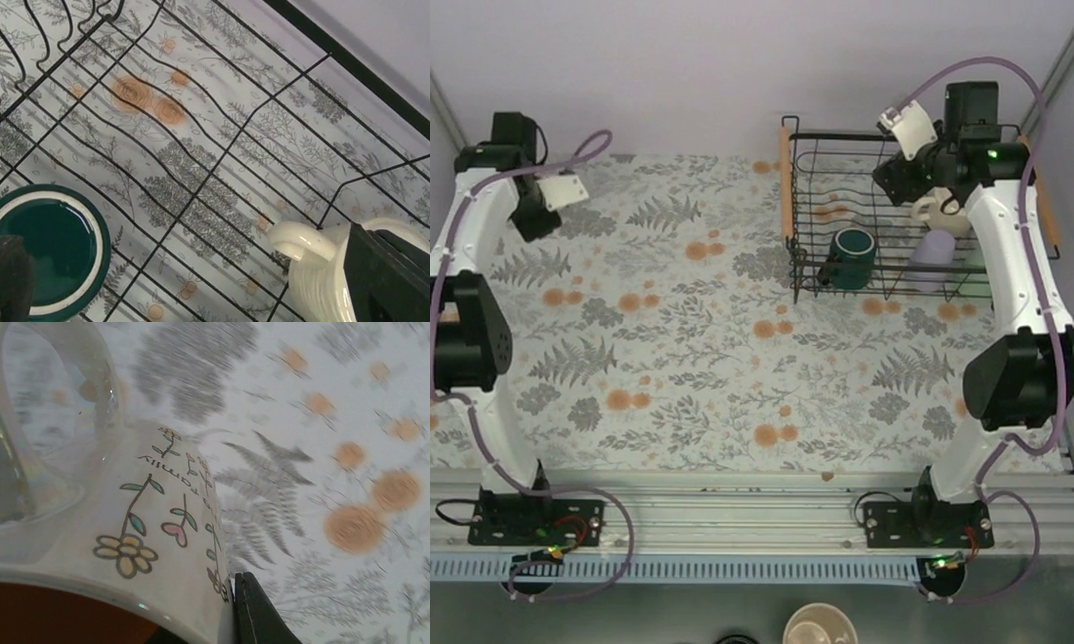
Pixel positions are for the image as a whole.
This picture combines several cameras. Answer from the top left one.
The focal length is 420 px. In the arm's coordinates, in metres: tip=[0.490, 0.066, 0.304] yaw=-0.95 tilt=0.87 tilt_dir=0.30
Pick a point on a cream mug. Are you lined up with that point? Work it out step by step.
Cream mug: pixel (326, 279)
Where the gripper would land, going straight down: (99, 264)
Error right in the picture ≈ 0.178 m
Error up in the picture ≈ -0.009 m
Picture right, in the arm's axes = (cos(yaw), sin(yaw)) = (cos(-0.95), sin(-0.95)) = (0.582, -0.813)
Picture up, in the arm's axes = (-sin(yaw), cos(yaw)) = (0.813, 0.582)
Move = error right × picture right + error up × picture up = 0.178 × (0.582, -0.813) + (-0.009) × (0.813, 0.582) = (0.096, -0.150) m
New position = tip + move = (0.490, 0.066) + (0.096, -0.150) = (0.586, -0.084) m
Length of the move = √(0.096² + (-0.150)²) = 0.178 m
Lined up (within 0.02 m)? 0.178 ≥ 0.02, so no
